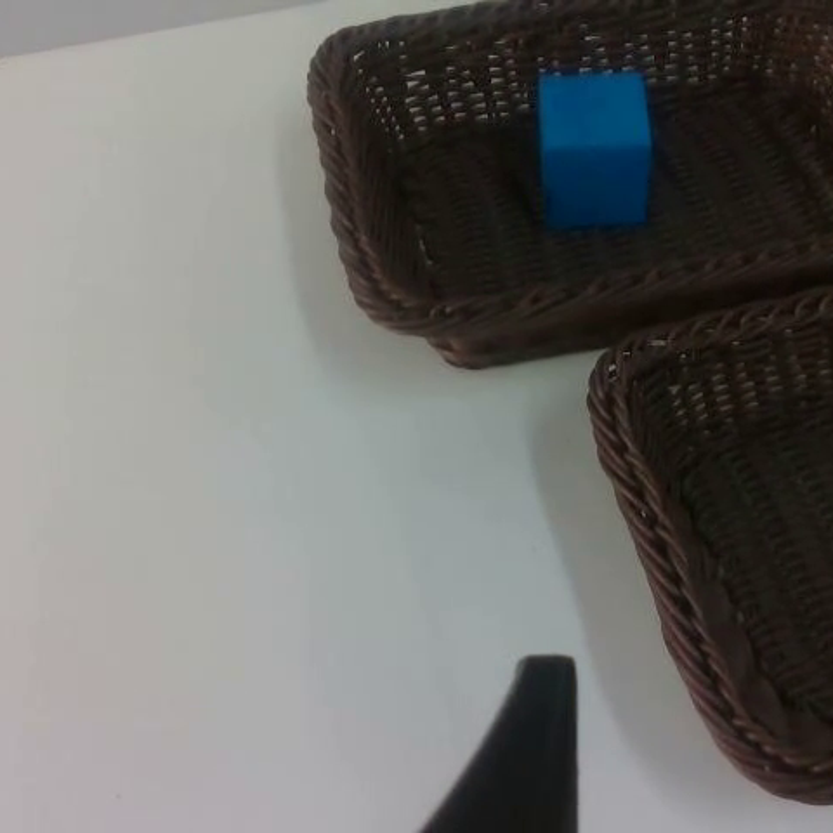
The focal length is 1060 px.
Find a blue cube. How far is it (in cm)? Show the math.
Location: (594, 120)
Edges: (594, 76), (597, 225)
Apparent span = √((597 − 594)² + (225 − 76)²) = 149 px
Physical span ≈ 6.8 cm
Distance = focal length × physical span ÷ apparent span = 1060 × 6.8 ÷ 149 = 48.4 cm
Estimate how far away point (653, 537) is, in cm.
38.3
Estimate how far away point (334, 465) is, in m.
0.468
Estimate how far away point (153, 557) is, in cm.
44.3
